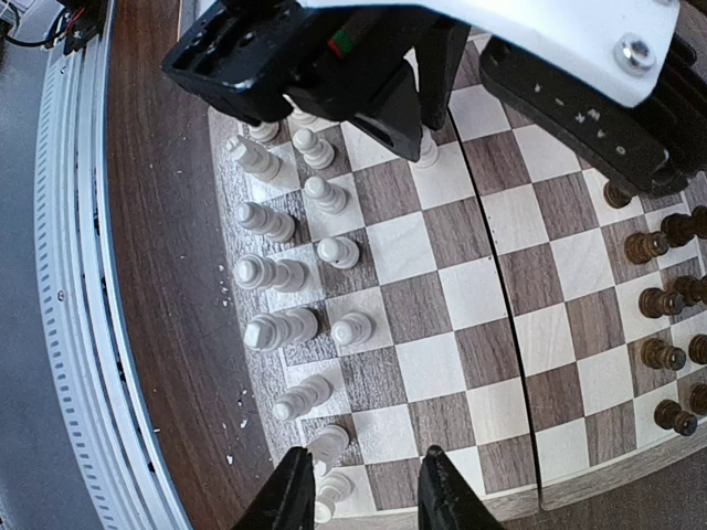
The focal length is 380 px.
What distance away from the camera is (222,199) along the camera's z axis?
0.698 ft

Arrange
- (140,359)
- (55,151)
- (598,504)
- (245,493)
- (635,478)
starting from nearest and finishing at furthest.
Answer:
1. (635,478)
2. (598,504)
3. (245,493)
4. (140,359)
5. (55,151)

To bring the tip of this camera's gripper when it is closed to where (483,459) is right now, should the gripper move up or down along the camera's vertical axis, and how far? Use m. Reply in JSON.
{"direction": "down", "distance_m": 0.046}

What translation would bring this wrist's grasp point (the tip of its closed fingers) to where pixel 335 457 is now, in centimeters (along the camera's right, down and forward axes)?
(-1.3, 3.9, 7.1)

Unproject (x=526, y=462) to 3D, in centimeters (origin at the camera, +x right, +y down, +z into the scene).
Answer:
(8.5, 10.2, 16.0)

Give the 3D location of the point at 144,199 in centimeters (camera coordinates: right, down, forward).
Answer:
(-16.9, -4.9, 25.9)

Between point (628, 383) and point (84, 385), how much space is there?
1.311ft

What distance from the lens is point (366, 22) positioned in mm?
75

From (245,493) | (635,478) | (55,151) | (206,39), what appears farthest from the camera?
(55,151)

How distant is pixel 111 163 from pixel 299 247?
0.713ft

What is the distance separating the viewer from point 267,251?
203mm

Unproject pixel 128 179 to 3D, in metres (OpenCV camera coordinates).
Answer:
(-0.191, -0.069, 0.266)

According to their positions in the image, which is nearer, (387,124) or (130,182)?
(387,124)

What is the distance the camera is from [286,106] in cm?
7.6

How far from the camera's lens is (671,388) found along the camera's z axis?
5.71 inches

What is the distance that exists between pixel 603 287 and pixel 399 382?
0.114 m

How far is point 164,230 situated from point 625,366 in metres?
0.306

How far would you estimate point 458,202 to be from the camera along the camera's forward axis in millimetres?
180

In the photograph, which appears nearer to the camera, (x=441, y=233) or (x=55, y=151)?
(x=441, y=233)

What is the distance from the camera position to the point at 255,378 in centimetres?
19.9

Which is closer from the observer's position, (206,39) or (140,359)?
(206,39)

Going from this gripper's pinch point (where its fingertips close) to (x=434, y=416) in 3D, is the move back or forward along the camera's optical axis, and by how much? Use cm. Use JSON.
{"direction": "forward", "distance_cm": 8.2}

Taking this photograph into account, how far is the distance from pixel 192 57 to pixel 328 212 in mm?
112

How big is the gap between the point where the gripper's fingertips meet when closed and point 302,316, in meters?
0.099

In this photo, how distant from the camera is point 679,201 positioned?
0.498 ft

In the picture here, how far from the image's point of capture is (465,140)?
181 millimetres

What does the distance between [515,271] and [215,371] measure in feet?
0.637
